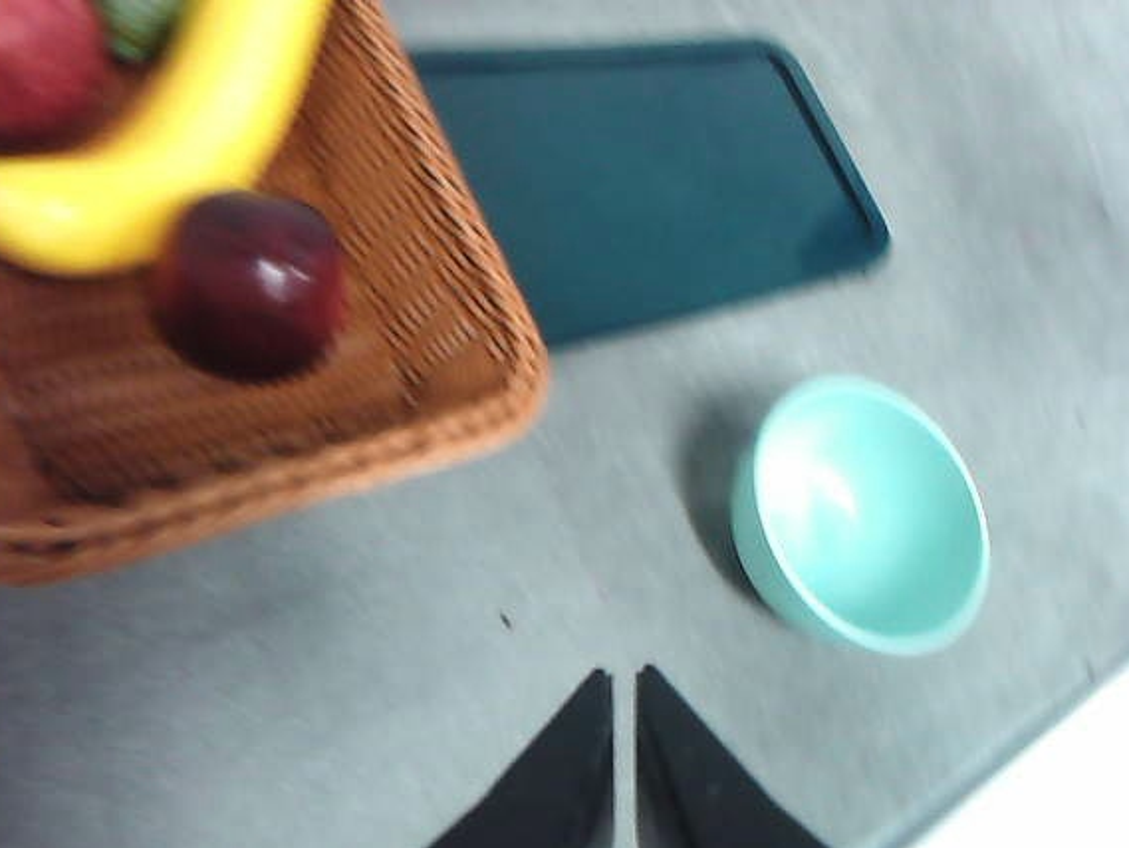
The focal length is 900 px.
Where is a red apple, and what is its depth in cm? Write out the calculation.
Location: (250, 269)
Edges: (249, 193), (249, 378)
Apparent size = 378 - 193 = 185 px
Actual size: about 6.1 cm
Depth = focal length * actual size / apparent size = 900 * 6.1 / 185 = 29.7 cm
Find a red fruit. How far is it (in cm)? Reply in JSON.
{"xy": [40, 48], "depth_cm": 28.6}
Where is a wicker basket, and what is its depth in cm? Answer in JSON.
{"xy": [124, 455], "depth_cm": 30.9}
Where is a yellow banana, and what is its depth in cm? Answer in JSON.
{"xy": [88, 209], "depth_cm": 29.1}
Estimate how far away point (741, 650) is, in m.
0.39
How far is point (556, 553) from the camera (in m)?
0.37
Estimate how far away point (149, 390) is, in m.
0.32
